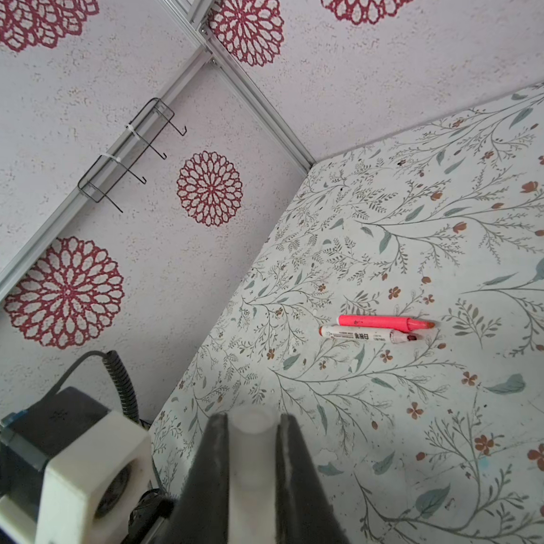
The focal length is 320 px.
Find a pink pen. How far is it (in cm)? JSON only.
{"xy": [403, 324], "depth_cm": 34.3}
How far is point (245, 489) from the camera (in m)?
0.087
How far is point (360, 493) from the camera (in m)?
0.288
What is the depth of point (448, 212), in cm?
40.6
